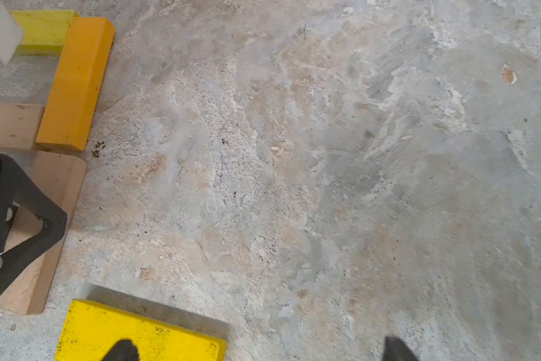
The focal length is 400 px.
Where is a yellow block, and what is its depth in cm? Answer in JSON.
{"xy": [180, 355], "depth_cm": 21.3}
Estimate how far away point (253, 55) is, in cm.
28.1
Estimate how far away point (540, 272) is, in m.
0.204
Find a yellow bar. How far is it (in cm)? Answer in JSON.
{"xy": [43, 23], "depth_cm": 31.1}
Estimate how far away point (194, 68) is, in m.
0.288
